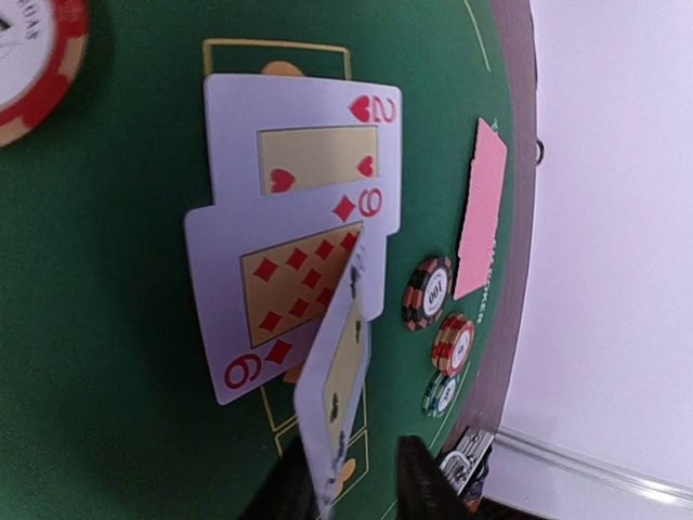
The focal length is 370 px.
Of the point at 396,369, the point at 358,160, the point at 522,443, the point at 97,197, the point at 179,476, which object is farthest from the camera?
the point at 522,443

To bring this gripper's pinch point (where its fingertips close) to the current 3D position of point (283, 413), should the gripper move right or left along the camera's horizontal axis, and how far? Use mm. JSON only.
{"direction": "left", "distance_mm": 28}

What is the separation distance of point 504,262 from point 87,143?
32.5 centimetres

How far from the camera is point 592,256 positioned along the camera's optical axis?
0.40 m

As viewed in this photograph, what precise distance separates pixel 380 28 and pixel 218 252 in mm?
105

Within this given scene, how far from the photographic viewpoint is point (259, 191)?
0.10 metres

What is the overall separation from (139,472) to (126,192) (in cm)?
8.2

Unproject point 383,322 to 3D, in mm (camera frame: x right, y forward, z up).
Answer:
(15, 172, -31)

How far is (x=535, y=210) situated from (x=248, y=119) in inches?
16.68

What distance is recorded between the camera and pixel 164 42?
69 mm

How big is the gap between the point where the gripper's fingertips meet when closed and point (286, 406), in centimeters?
4.8

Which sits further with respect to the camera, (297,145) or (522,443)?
(522,443)

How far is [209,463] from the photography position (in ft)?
0.35

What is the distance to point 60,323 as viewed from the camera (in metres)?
0.07

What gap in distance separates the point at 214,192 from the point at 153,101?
0.096 ft

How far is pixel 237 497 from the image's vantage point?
6.1 centimetres

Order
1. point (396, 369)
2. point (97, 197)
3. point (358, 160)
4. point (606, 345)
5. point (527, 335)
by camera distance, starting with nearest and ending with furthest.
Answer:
point (97, 197)
point (358, 160)
point (396, 369)
point (606, 345)
point (527, 335)

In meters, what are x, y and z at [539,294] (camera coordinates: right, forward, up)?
(0.265, 0.471, -0.052)

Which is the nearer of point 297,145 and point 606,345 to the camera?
point 297,145

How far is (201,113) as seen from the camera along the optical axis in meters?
0.08

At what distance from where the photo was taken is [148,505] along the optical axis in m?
0.09

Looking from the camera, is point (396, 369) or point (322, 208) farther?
point (396, 369)

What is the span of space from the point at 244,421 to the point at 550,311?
47.9 centimetres

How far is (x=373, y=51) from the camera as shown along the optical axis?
12.5cm

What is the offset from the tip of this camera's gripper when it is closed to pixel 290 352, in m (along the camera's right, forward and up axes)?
(-0.023, 0.034, 0.021)

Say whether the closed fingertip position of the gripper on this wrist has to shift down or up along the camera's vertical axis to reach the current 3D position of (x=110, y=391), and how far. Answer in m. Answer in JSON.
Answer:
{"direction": "up", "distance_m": 0.020}

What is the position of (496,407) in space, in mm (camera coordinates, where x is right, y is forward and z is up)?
(224, 506, -232)
